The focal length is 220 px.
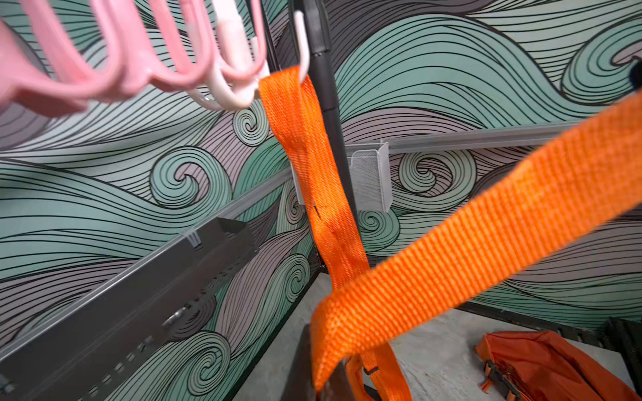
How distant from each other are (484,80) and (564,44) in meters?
0.10

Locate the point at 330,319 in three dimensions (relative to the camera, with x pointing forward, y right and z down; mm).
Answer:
(80, 5, 38)

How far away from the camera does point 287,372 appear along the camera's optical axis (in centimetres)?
57.1

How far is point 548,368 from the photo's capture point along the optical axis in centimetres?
40.7

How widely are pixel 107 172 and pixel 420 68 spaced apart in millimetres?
619

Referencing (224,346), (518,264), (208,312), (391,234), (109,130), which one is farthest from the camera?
(391,234)

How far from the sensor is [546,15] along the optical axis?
13.95 inches

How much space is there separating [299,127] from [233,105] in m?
0.04

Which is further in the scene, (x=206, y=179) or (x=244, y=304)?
(x=244, y=304)

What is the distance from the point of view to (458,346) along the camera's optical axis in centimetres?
52.3

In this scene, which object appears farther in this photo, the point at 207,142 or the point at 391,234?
the point at 391,234

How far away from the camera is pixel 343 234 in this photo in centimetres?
16.0

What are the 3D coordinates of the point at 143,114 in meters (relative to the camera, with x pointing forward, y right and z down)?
(0.417, -0.321, -0.156)

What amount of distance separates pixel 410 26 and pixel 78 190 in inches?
25.69

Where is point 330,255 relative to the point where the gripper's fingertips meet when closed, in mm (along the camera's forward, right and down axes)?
(68, 10, -16)

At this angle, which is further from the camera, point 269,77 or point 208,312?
point 208,312

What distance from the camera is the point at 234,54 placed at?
0.13m

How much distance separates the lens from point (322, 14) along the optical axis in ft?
0.62

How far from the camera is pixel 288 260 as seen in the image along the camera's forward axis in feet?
2.48

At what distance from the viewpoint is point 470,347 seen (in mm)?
516

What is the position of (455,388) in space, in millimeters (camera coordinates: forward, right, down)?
(459, 285, 352)

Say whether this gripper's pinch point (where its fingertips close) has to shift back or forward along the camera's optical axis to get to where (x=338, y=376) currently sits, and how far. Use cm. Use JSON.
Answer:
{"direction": "back", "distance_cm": 3.1}

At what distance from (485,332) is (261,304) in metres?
0.58

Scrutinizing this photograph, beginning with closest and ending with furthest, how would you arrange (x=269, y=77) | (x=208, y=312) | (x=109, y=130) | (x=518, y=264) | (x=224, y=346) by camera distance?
(x=518, y=264)
(x=269, y=77)
(x=109, y=130)
(x=208, y=312)
(x=224, y=346)

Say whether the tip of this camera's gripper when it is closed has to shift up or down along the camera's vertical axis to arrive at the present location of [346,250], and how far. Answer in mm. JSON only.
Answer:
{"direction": "up", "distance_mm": 19}

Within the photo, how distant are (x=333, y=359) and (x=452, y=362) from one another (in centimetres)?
59.5

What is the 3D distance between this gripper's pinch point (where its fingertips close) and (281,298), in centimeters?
69.8
